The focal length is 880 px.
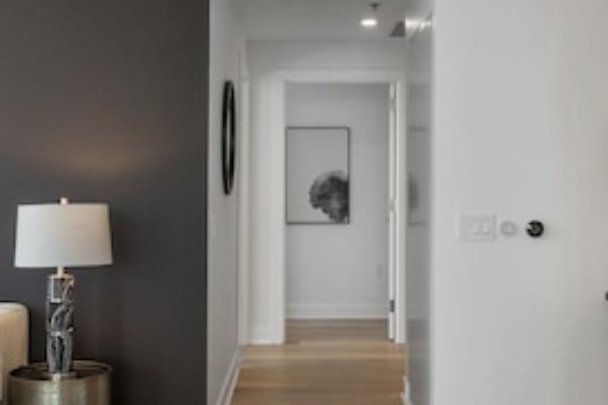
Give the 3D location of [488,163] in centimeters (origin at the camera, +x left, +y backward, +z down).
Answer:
(-87, -423, -18)

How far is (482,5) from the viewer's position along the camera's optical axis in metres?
4.21

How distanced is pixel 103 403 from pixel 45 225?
75 cm

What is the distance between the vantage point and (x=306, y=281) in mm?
8979

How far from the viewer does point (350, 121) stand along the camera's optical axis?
9.06 m

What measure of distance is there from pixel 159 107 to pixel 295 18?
7.60ft

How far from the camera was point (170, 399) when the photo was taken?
4.07 metres

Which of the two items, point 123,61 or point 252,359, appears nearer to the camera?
point 123,61

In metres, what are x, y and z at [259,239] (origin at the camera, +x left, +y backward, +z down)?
(0.36, -7.09, 0.30)

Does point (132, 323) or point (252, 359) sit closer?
point (132, 323)

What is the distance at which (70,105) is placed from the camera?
13.2ft

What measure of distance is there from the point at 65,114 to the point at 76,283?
781mm

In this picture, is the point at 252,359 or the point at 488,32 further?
the point at 252,359

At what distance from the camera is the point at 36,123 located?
401 centimetres

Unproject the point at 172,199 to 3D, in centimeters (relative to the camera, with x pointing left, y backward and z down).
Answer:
(61, -406, -2)

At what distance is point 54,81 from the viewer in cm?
402

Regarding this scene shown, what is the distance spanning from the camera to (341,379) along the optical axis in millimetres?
5927

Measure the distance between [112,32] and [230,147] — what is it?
1.31m

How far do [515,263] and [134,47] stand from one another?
2.06 m

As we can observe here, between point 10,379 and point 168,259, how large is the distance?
2.99 feet

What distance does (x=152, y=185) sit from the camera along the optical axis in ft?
13.3
